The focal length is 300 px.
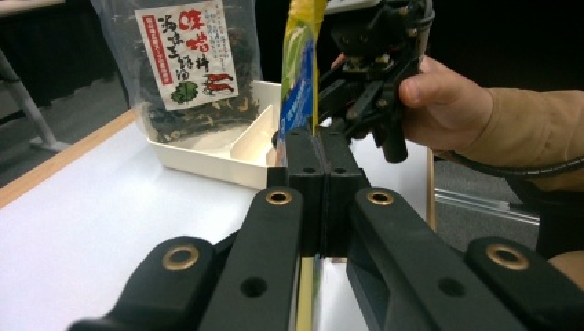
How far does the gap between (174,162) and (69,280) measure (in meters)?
0.179

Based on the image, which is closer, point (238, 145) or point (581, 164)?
point (581, 164)

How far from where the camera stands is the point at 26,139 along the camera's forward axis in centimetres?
171.4

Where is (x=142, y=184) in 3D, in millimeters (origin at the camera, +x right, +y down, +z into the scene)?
(-207, 25, 413)

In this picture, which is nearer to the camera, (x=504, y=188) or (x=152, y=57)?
(x=152, y=57)

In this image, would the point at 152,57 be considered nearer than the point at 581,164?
No

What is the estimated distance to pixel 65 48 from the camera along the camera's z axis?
2.041 meters

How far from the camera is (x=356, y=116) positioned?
0.692 ft

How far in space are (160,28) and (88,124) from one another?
1.879 metres

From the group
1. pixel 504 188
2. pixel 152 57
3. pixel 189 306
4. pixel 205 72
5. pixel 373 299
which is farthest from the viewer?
pixel 504 188

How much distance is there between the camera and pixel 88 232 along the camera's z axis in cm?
34.7

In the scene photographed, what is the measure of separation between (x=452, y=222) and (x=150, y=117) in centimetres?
126.0

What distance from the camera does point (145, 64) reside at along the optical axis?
0.358 m

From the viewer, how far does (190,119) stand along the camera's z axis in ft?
1.349

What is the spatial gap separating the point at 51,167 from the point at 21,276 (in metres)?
0.217

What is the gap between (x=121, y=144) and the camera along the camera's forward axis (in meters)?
0.492

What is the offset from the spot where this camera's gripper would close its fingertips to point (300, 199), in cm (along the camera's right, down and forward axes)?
(-0.2, 1.3, -3.1)

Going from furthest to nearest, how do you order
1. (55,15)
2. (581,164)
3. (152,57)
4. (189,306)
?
(55,15) > (152,57) > (581,164) > (189,306)

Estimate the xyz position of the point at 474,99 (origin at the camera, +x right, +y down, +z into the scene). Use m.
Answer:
(0.150, -0.054, 0.244)

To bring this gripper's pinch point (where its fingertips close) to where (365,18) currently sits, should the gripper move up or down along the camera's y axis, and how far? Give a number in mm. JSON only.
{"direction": "up", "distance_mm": 110}

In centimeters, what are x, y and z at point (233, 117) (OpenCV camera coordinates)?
(-8.6, -7.0, 44.0)

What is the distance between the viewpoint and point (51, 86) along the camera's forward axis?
2.014 metres

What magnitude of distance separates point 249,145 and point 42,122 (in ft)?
5.512

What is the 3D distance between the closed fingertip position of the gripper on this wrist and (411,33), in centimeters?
18.4

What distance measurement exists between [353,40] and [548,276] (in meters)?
0.235

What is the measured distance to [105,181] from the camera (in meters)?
0.419

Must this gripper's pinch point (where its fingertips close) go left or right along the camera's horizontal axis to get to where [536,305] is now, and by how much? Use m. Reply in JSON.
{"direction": "right", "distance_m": 0.035}
